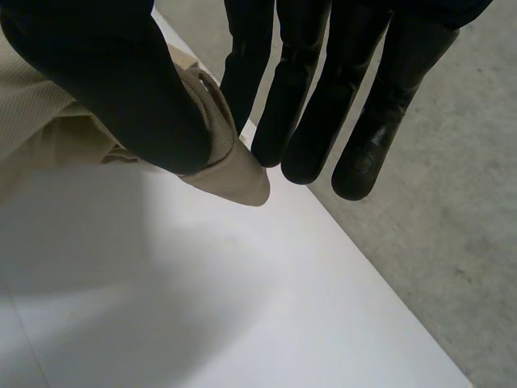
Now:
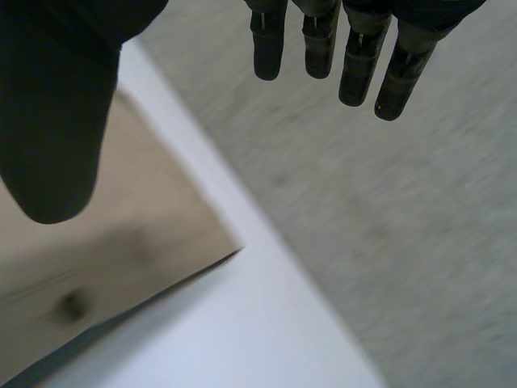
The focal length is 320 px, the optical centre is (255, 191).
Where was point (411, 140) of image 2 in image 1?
[511, 143]
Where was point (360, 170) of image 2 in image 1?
[451, 179]
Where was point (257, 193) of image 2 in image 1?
[338, 210]
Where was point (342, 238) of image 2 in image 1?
[436, 253]
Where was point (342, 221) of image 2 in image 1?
[434, 235]
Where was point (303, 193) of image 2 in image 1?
[388, 208]
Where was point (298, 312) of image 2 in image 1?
[396, 333]
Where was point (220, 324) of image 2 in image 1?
[326, 341]
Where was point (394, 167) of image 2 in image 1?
[492, 174]
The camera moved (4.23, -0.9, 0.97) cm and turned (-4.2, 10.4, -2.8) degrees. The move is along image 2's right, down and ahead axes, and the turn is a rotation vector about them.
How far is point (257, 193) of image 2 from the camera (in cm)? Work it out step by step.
In image 1: (338, 210)
Lens distortion: small
Corrected for the turn = (338, 210) rotated by (4.2, -10.4, 2.8) degrees = (278, 189)
Parallax in x = 278 - 257 = 21 px
Pixels from centre = 278 - 255 = 23 px
Depth = (focal length · move right - pixels from centre · move ahead) / parallax = (320 · 4.23 - 23 · 0.97) / 21 = (1353.6 - 22.31) / 21 = 1331.29 / 21 = 63.4 cm
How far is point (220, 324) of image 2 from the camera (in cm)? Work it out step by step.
In image 1: (326, 341)
Lens distortion: small
Corrected for the turn = (326, 341) rotated by (4.2, -10.4, 2.8) degrees = (259, 312)
Parallax in x = 259 - 220 = 39 px
Pixels from centre = 259 - 255 = 4 px
Depth = (focal length · move right - pixels from centre · move ahead) / parallax = (320 · 4.23 - 4 · 0.97) / 39 = (1353.6 - 3.88) / 39 = 1349.72 / 39 = 34.6 cm
